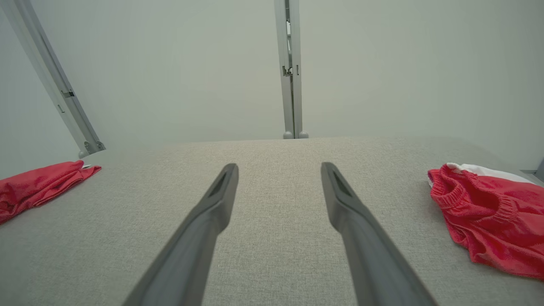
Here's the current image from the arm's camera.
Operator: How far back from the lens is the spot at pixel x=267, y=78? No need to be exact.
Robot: Approximately 81 cm.
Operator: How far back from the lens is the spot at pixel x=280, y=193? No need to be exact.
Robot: Approximately 35 cm.
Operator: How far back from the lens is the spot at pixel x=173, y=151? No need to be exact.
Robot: Approximately 54 cm.
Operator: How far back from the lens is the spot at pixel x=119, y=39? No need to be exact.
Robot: Approximately 81 cm.
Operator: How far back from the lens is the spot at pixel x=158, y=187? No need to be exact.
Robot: Approximately 40 cm.
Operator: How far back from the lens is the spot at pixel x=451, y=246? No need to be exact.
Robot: Approximately 24 cm.
